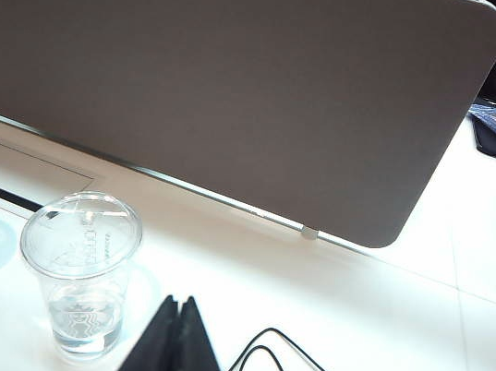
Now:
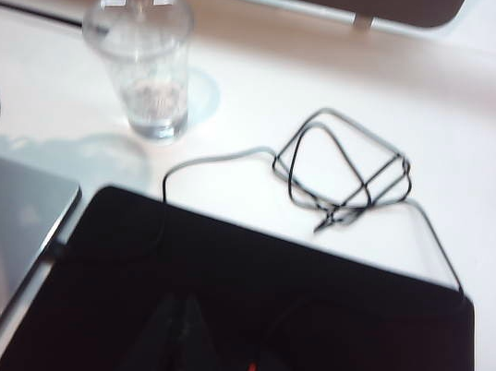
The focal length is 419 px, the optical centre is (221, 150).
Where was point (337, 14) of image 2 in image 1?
[286, 220]
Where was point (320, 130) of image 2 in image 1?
[264, 353]
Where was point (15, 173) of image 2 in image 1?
out of view
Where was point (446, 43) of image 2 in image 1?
[389, 263]
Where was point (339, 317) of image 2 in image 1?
out of view
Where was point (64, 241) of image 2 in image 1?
out of view
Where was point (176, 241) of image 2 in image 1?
out of view
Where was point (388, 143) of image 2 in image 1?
out of view
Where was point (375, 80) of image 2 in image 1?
[322, 297]
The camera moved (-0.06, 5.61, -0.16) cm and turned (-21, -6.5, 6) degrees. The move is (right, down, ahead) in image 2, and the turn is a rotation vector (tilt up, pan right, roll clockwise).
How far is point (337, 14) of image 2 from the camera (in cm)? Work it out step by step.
In image 1: (286, 220)
Lens distortion: small
Corrected for the turn = (286, 220) rotated by (21, 6.5, -6) degrees = (336, 54)
Parallax in y = 54 − 14 = 40 px
Pixels from centre = 54 − 150 = -96 px
Depth = (focal length × move down − pixels from centre × move ahead) ÷ parallax = (419 × 5.61 − (-96) × (-0.16)) ÷ 40 = (2350.59 − 15.36) ÷ 40 = 2335.23 ÷ 40 = 58.4 cm
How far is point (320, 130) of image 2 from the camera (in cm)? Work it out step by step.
In image 1: (264, 353)
Lens distortion: small
Corrected for the turn = (264, 353) rotated by (21, 6.5, -6) degrees = (319, 180)
Parallax in y = 180 − 130 = 50 px
Pixels from centre = 180 − 150 = 30 px
Depth = (focal length × move down − pixels from centre × move ahead) ÷ parallax = (419 × 5.61 − 30 × (-0.16)) ÷ 50 = (2350.59 − (-4.8)) ÷ 50 = 2355.39 ÷ 50 = 47.1 cm
